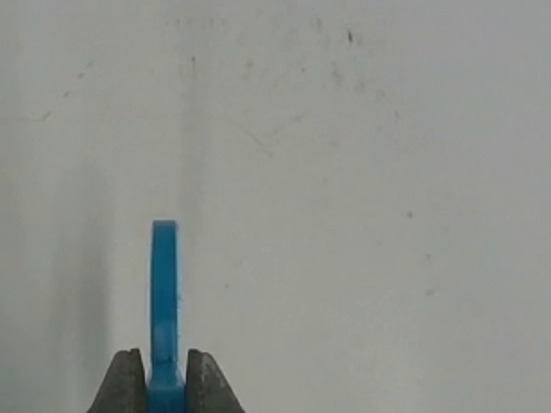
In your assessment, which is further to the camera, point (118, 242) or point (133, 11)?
point (133, 11)

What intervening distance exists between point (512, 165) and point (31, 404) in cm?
33.3

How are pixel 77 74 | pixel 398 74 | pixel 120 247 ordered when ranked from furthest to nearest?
pixel 398 74
pixel 77 74
pixel 120 247

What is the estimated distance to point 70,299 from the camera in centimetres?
38.2

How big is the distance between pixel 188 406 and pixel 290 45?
1.288ft

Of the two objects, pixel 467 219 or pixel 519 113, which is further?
pixel 519 113

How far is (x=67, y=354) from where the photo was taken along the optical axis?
37.1 centimetres

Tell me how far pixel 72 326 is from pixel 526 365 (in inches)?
10.52

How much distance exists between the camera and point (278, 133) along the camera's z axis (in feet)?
1.471

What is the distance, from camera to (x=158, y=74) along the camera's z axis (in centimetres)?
44.4

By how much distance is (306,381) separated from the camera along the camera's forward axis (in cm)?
39.6

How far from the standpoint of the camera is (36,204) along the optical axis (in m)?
0.396

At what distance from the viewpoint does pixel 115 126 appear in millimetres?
425

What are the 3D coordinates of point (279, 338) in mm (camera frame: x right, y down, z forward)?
(2, 75, 401)

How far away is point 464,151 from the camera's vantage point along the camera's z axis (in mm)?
475

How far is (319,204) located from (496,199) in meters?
0.116

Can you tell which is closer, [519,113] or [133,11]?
[133,11]

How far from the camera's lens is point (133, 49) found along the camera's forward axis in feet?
1.466

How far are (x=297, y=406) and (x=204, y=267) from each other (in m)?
0.095

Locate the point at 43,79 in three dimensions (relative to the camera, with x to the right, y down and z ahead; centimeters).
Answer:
(-14.2, -7.9, 42.6)

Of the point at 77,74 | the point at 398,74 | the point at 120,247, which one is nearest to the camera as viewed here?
the point at 120,247

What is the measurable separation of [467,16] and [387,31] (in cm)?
6.1

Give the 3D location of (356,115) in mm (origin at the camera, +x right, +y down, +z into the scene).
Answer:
(49, -57, 466)
